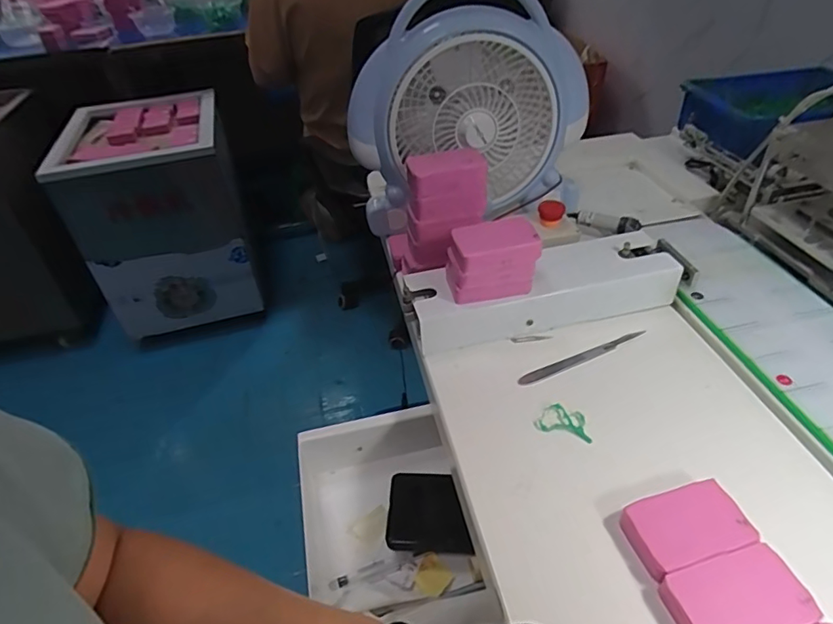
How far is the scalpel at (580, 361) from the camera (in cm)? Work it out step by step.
Opposite edges: (518, 383), (645, 332)
True size: about 12.3 cm
Apparent size = sqrt((645 - 518)^2 + (383 - 332)^2) = 137 px
Focal length: about 520 px
Depth = focal length * true size / apparent size = 520 * 12.3 / 137 = 46.7 cm
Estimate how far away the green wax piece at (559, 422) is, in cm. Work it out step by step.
Opposite edges: (533, 424), (592, 439)
True size: about 4.7 cm
Apparent size = sqrt((592 - 533)^2 + (439 - 424)^2) = 61 px
Depth = focal length * true size / apparent size = 520 * 4.7 / 61 = 40.1 cm
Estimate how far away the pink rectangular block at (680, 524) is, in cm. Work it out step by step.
Opposite edges: (633, 549), (738, 505)
True size: about 7.3 cm
Apparent size = sqrt((738 - 633)^2 + (549 - 505)^2) = 114 px
Depth = focal length * true size / apparent size = 520 * 7.3 / 114 = 33.3 cm
